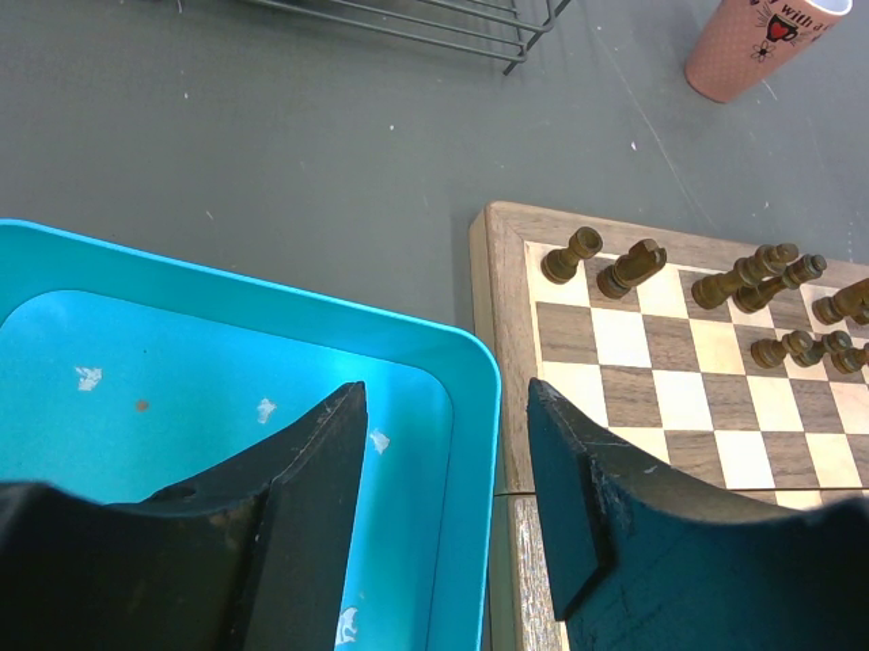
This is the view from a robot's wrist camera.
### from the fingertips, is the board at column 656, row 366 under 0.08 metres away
no

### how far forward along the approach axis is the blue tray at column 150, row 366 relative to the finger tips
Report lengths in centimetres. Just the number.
4.1

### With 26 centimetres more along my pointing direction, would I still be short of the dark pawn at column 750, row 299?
no

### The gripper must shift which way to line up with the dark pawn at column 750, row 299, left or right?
right

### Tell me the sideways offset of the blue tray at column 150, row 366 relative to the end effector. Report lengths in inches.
left 4.7

